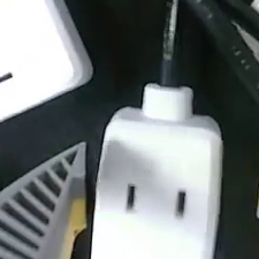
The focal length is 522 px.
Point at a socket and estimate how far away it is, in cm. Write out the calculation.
Location: (151, 223)
Edge pixels: (94, 198), (217, 206)
Size in pixels = √((217 - 94)² + (206 - 198)²) = 123 px
Physical size ≈ 3.0 cm
Depth = focal length × physical size / size in pixels = 522 × 3.0 / 123 = 12.7 cm
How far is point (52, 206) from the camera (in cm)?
10.7
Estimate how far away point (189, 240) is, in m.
0.12
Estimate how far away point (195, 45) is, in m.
0.14
